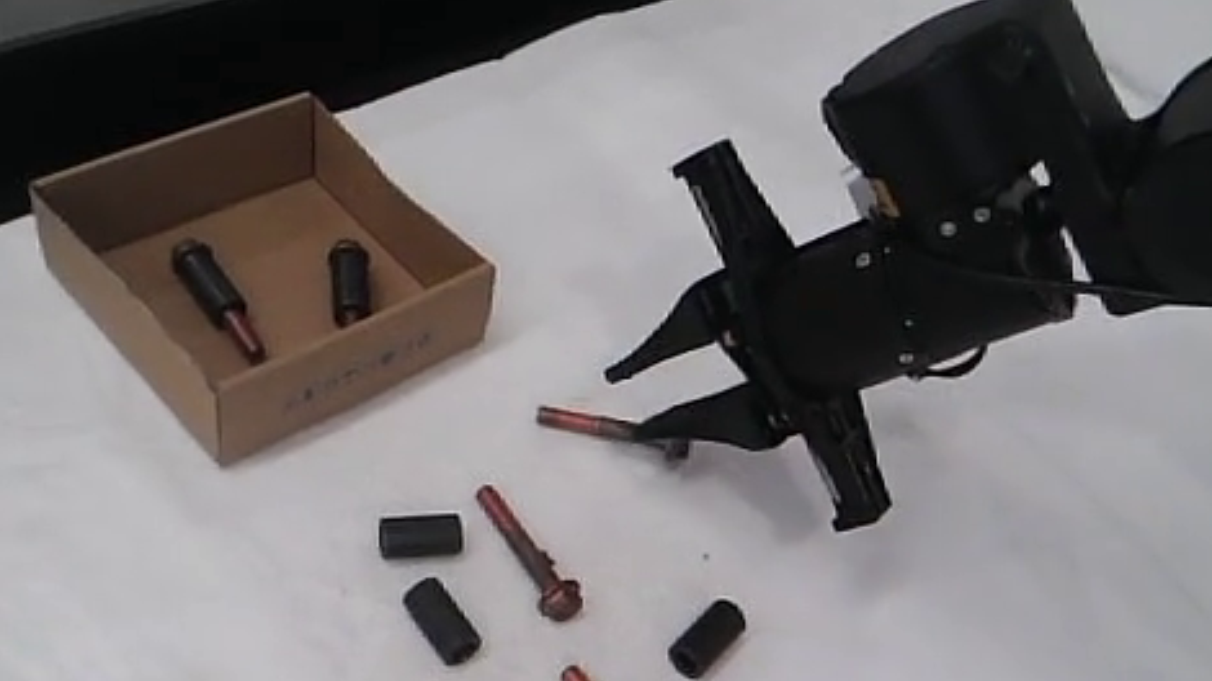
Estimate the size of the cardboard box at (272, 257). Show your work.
Physical size ≈ 15.2 cm
Edge pixels: (106, 335), (405, 196)
Size in the image = √((405 - 106)² + (335 - 196)²) = 330 px
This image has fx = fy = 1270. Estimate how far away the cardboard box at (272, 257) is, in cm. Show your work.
Distance = focal length × physical size / size in the image = 1270 × 15.2 / 330 = 58.5 cm
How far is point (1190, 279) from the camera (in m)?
0.383
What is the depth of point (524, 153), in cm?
70.2
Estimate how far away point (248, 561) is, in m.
0.514
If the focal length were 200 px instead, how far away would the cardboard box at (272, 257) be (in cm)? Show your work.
Distance = focal length × physical size / size in the image = 200 × 15.2 / 330 = 9.2 cm
